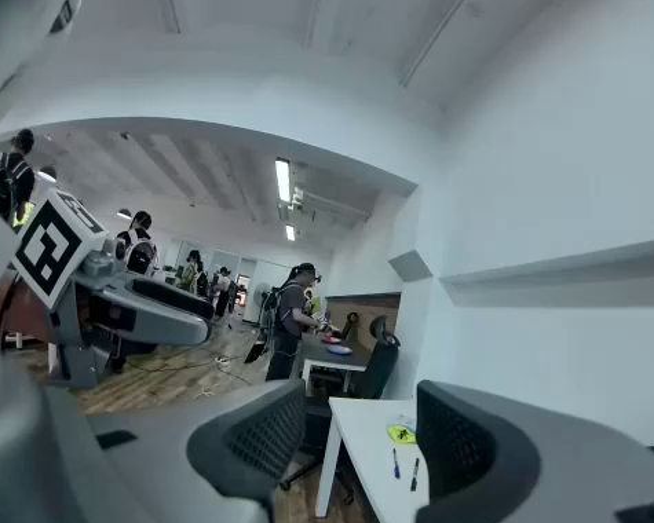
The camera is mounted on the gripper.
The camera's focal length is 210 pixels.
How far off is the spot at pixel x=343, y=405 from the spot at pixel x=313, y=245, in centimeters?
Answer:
about 451.4 cm
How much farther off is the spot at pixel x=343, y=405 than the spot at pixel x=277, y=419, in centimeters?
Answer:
about 70.8 cm
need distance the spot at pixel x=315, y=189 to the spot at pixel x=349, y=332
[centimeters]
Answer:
about 262.3 cm
